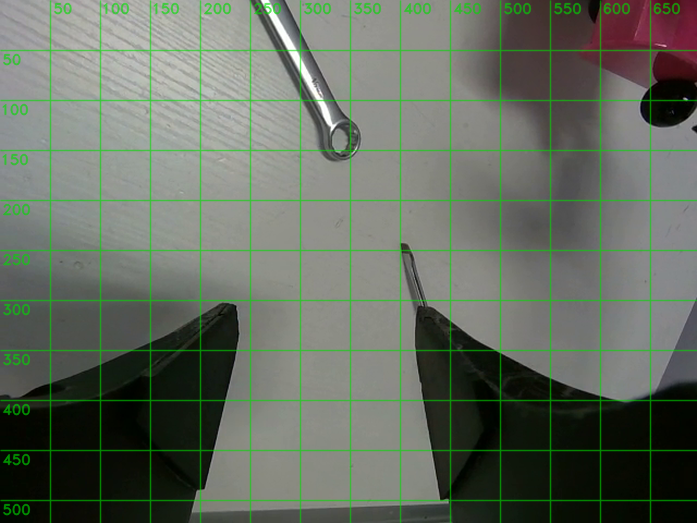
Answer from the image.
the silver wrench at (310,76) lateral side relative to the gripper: Left.
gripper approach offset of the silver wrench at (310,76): 142 millimeters.
